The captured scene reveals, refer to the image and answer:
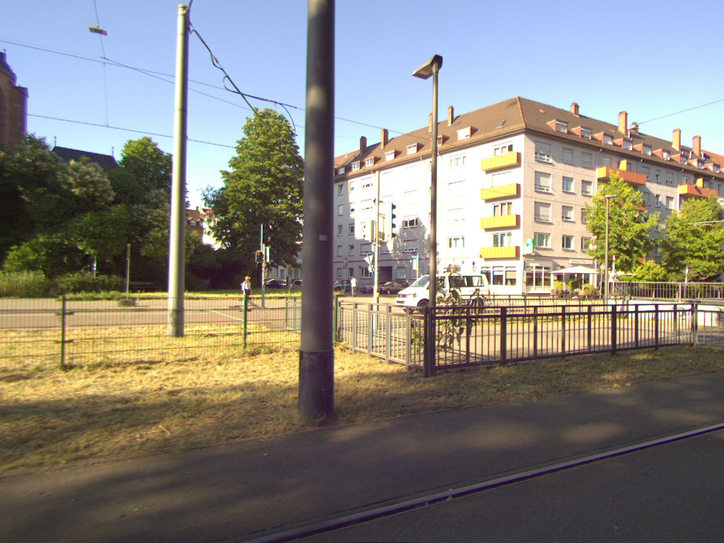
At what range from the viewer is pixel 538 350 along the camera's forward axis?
710 centimetres

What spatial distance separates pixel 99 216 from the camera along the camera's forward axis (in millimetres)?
27718

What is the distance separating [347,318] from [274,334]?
1371 mm

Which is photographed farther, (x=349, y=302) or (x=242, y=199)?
(x=242, y=199)

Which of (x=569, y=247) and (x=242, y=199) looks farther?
(x=569, y=247)

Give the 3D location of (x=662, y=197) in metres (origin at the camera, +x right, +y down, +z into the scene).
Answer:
(36.97, -8.78, 53.10)

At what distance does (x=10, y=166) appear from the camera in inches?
1236

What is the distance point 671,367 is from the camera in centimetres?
632

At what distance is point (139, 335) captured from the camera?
7766mm

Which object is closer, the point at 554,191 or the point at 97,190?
the point at 97,190

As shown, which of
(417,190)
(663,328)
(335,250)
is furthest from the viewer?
(335,250)

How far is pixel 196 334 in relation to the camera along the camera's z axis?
822 cm

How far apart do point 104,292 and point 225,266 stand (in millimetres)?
19842

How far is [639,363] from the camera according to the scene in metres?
6.49

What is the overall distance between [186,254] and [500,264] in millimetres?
29234

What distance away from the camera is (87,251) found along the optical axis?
29799 millimetres

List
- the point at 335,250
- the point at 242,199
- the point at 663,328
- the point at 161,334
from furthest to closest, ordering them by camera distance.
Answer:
1. the point at 335,250
2. the point at 242,199
3. the point at 663,328
4. the point at 161,334

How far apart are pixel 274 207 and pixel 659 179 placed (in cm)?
4630

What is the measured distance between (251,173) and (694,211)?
127 feet

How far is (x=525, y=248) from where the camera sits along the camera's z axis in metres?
41.6

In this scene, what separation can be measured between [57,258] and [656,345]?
32.1m

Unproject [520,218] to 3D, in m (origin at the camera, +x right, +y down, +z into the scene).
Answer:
(15.11, -4.86, 41.90)

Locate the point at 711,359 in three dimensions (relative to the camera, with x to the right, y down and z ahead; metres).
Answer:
(5.67, 1.37, 6.96)
